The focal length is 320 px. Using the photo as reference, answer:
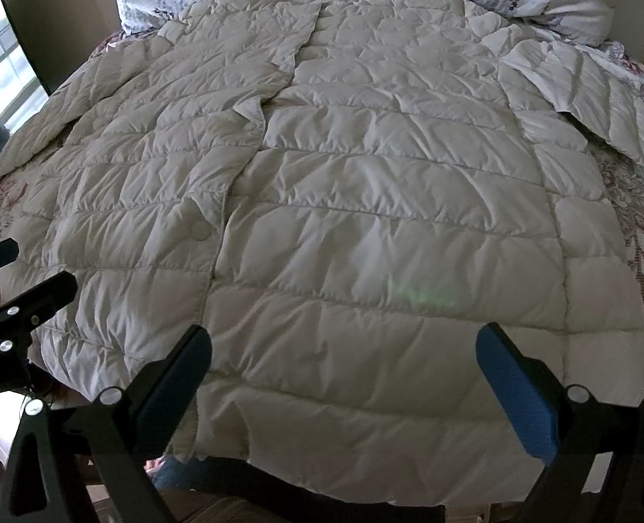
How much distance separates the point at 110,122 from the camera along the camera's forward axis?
252 millimetres

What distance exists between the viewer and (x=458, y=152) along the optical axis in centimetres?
17.0

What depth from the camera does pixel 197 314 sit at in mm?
138

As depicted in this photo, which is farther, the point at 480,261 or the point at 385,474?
the point at 480,261

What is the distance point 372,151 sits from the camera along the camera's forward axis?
175 millimetres

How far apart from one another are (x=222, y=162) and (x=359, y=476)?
6.98 inches

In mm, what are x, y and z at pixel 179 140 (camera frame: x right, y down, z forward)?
(-103, -84, 200)

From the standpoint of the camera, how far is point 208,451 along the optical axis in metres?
0.120

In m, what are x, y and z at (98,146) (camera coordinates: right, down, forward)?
(-0.205, -0.099, 0.225)

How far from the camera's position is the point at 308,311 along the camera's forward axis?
0.136 meters

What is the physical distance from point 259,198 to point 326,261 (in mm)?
52

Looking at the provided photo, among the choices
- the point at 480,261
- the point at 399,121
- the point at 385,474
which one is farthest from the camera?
the point at 399,121

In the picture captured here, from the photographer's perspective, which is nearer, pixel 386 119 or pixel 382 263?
pixel 382 263

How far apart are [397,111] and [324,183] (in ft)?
0.265

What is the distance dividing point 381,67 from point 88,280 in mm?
269

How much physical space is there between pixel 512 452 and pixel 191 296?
0.531 feet

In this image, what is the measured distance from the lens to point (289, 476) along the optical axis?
0.115 meters

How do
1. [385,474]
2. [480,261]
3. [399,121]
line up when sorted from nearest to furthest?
1. [385,474]
2. [480,261]
3. [399,121]

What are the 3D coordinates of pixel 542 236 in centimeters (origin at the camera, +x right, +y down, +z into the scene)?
(11.8, -1.1, 14.2)

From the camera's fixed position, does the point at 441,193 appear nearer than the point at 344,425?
No

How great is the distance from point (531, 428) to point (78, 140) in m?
0.402

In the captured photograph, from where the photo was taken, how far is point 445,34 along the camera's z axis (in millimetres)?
267

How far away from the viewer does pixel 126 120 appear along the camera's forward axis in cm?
24.0
